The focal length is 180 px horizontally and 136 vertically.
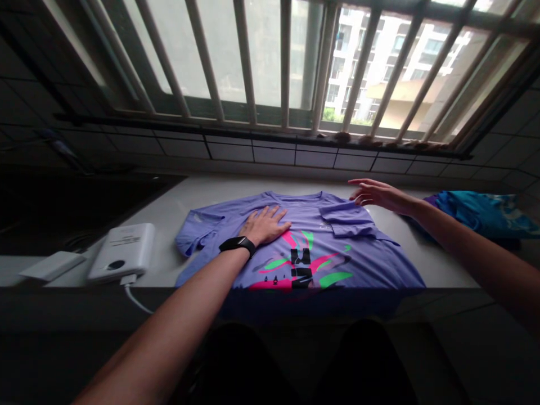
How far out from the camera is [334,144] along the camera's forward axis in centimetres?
58.5

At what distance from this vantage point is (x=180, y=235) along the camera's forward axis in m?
0.428

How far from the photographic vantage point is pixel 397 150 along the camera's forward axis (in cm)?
55.3

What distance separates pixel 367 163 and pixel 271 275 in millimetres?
599

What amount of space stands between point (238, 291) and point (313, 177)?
567 millimetres

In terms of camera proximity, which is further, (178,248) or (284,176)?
(284,176)

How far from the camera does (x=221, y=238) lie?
421 mm

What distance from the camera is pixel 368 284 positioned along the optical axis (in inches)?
11.47

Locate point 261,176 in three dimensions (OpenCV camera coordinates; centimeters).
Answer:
(-2.7, -13.3, 72.6)

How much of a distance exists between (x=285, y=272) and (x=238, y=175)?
52.0 cm

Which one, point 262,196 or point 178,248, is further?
point 262,196

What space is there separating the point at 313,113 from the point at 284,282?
614 millimetres

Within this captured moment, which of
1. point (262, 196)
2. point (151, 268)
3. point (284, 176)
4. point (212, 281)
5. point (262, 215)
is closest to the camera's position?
point (212, 281)

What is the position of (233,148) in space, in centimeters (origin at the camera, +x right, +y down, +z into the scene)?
(-11.8, -24.7, 67.2)

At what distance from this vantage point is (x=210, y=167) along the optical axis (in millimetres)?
728

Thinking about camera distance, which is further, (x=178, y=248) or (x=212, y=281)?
(x=178, y=248)

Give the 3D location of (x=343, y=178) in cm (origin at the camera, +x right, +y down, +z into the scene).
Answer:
(30.2, -13.3, 69.3)

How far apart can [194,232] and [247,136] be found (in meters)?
0.429

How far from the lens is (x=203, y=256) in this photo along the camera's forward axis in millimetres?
383

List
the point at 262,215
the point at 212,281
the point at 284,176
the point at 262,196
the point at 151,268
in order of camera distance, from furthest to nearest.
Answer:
the point at 284,176
the point at 262,196
the point at 262,215
the point at 151,268
the point at 212,281

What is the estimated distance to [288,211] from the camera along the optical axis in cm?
50.7

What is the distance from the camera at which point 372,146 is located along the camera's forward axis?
0.563 meters

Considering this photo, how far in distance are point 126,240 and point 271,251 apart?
0.875 feet
